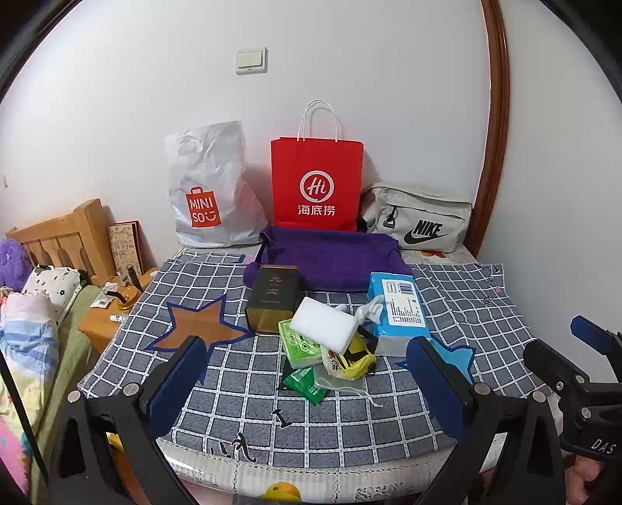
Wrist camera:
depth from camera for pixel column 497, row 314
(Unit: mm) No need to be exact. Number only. 420
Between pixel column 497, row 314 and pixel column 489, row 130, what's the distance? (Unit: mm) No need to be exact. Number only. 622
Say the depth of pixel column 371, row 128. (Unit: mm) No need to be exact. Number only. 588
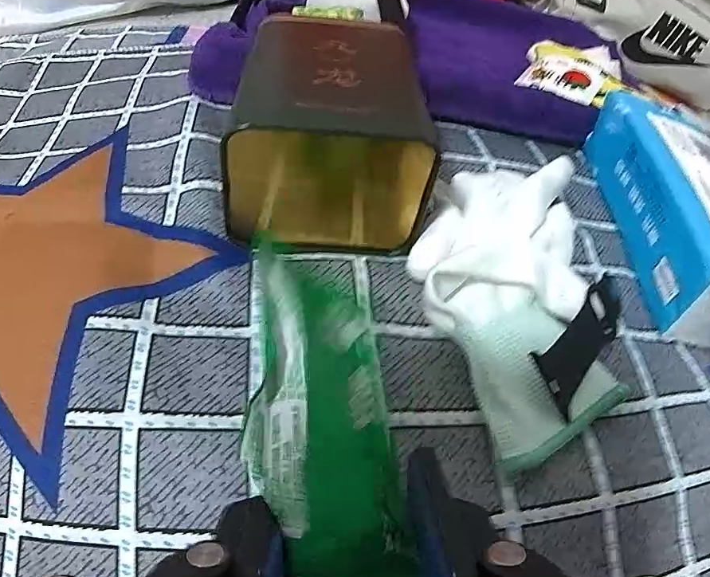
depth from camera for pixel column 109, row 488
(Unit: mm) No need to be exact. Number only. 133
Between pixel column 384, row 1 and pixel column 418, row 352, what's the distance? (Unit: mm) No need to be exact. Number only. 296
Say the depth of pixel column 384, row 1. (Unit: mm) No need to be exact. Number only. 339
